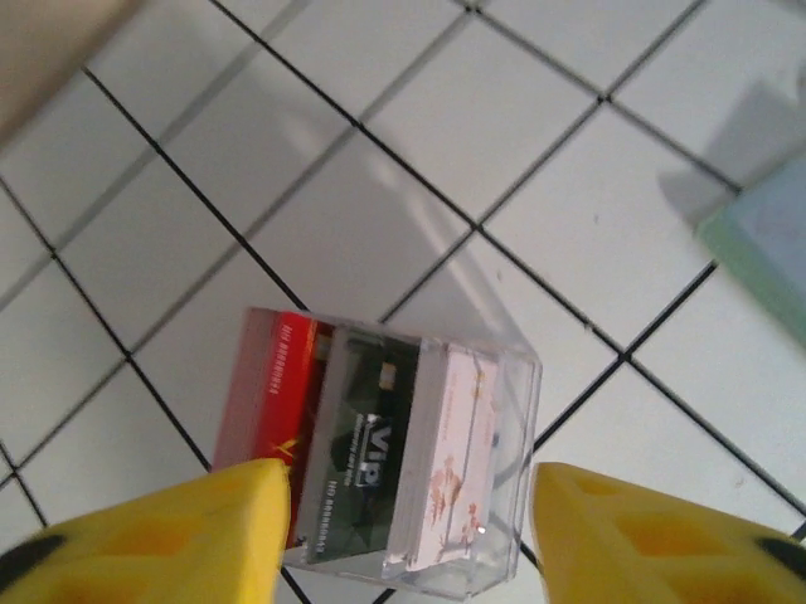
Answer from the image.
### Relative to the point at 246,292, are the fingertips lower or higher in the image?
lower

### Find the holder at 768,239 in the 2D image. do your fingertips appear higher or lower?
lower

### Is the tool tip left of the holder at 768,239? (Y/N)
Y

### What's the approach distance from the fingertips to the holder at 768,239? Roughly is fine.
15 centimeters

